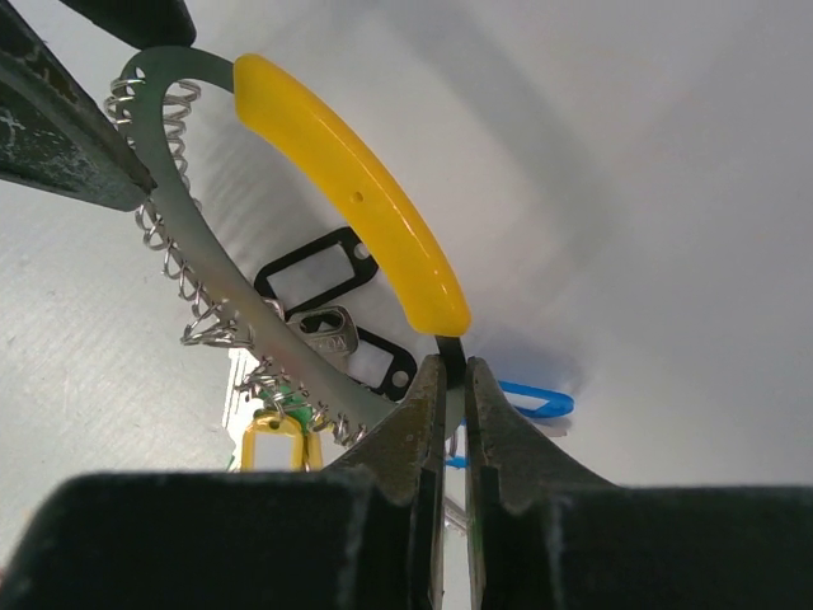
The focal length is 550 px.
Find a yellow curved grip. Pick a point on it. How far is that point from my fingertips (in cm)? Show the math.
Where the fingertips would meet: at (456, 368), depth ≈ 14.9 cm
Yellow curved grip: at (285, 113), depth ≈ 12.3 cm
Ahead = object depth − fingertip depth = 12.3 − 14.9 = -2.6 cm
Right of the fingertips ≈ -3.8 cm
Down from the fingertips ≈ -6.0 cm
Total distance = √(ahead² + right² + down²) = √((-2.6)² + (-3.8)² + (-6.0)²) = 7.6 cm
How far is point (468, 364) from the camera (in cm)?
14.1
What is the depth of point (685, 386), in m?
0.221
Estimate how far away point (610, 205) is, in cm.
21.0
